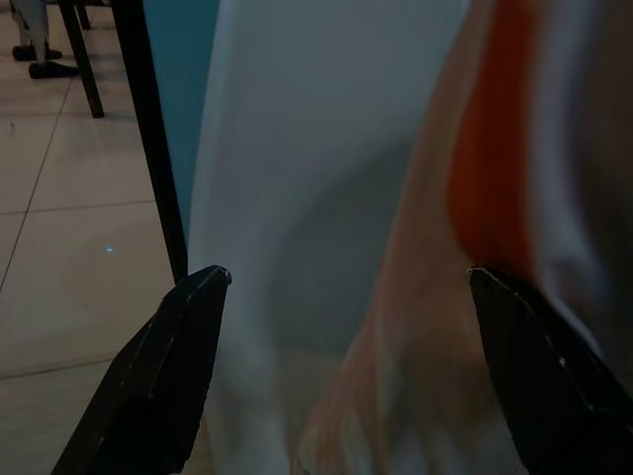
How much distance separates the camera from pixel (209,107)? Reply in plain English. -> The distance between the lens and pixel (209,107) is 378 millimeters.
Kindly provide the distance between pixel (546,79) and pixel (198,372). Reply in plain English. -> The distance from pixel (546,79) to pixel (198,372) is 98 millimeters.
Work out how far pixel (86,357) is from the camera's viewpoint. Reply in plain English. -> The distance from the camera to pixel (86,357) is 841 millimeters.
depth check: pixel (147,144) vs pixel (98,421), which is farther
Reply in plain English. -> Between pixel (147,144) and pixel (98,421), the one lying at greater depth is pixel (147,144).
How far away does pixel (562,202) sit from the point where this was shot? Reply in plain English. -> From the viewpoint of this photo, pixel (562,202) is 87 millimeters away.
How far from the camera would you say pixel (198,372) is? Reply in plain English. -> Pixel (198,372) is at a depth of 86 millimeters.
